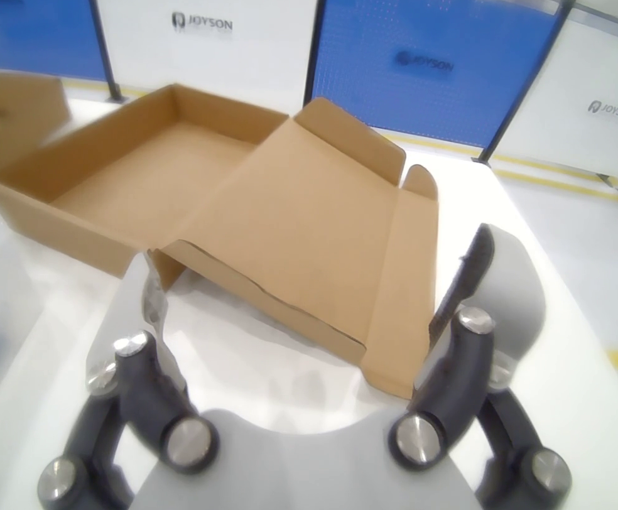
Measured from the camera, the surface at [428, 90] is 2.1 meters away.
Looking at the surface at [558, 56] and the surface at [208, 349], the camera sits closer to the surface at [208, 349].
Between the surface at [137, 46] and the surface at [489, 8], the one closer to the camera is the surface at [489, 8].
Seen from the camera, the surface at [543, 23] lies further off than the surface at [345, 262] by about 1.4 meters.
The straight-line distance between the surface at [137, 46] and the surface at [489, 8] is 2.4 meters.
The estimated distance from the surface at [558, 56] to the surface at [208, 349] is 2.8 meters.
